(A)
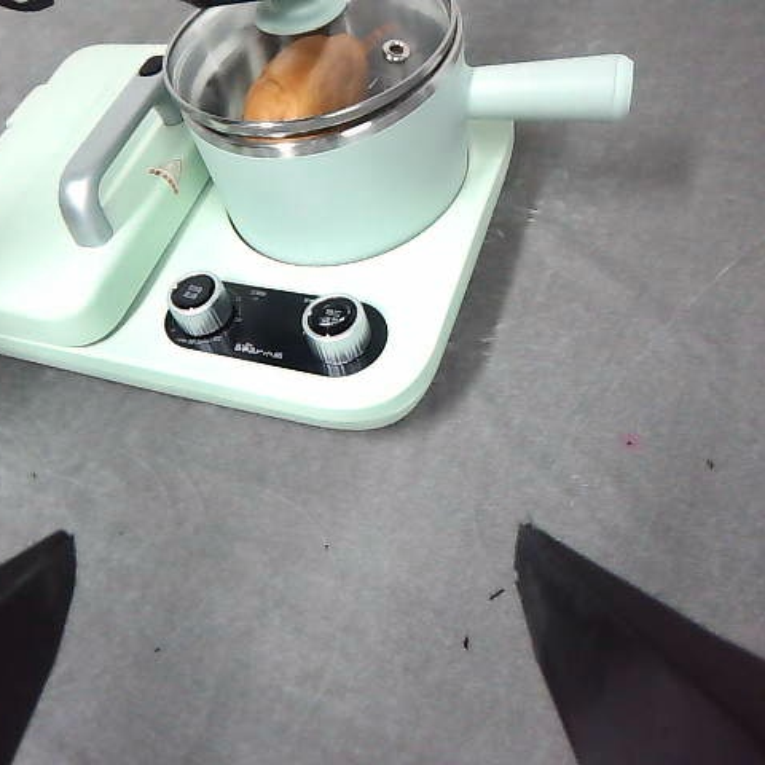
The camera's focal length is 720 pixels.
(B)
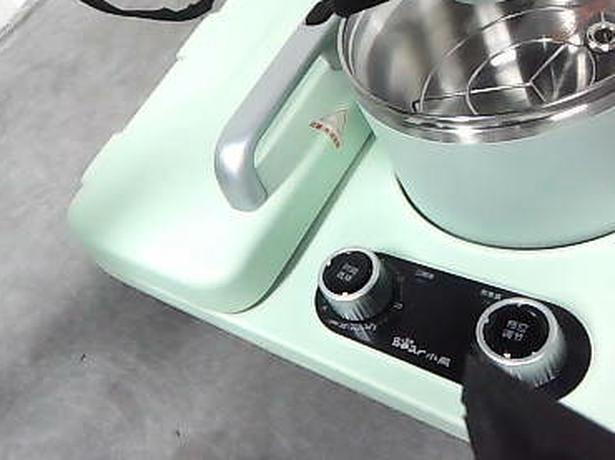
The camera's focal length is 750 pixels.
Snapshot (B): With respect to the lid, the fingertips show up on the left side of the frame.
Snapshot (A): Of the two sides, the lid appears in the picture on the left.
